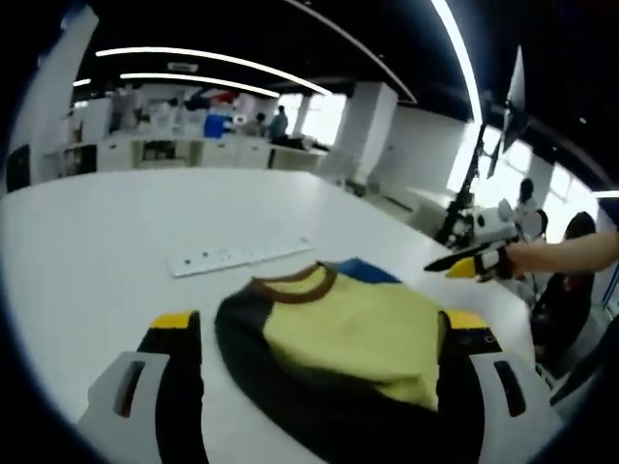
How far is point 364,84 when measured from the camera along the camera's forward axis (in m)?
3.619

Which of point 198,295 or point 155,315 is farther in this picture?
point 198,295

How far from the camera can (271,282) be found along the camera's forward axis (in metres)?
0.272

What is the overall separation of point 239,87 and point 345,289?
653.3 centimetres

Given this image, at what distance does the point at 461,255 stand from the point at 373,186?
3.556 m

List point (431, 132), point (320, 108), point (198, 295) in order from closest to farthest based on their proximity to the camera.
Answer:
point (198, 295), point (431, 132), point (320, 108)

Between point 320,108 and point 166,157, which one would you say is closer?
point 166,157

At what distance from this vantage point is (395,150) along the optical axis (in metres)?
4.271

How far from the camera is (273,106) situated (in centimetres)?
545.5

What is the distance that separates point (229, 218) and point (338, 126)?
4515 millimetres

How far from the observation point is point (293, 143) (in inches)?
100.47

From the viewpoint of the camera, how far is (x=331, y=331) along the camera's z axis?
0.221 metres

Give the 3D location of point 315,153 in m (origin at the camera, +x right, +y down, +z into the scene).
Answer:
(-0.024, -0.968, 2.589)

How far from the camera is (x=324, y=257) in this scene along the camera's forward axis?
15.01 inches

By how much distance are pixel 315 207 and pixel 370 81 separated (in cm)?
433.2

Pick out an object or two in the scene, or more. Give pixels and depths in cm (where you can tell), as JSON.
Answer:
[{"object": "small garment", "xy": [348, 329], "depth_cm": 23.0}, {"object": "seated person", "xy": [563, 307]}, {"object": "white table", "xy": [97, 222]}, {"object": "tripod stand", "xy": [464, 193], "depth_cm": 71.7}]

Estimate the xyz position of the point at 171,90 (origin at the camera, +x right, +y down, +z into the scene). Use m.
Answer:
(-4.120, -3.851, 3.704)

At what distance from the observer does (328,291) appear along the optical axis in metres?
0.288
